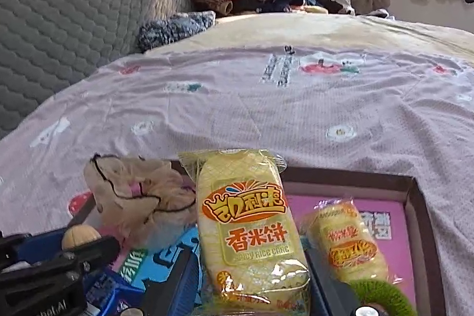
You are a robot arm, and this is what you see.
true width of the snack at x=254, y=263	1.5 inches
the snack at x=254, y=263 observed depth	4.1 inches
